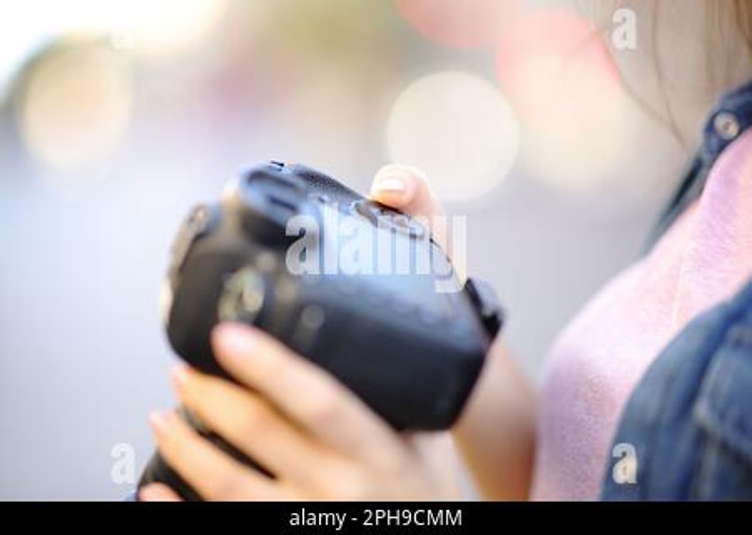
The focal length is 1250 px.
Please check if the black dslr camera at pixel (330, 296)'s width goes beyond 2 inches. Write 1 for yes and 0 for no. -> 1
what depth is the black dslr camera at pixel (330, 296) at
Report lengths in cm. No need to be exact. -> 48 centimetres.
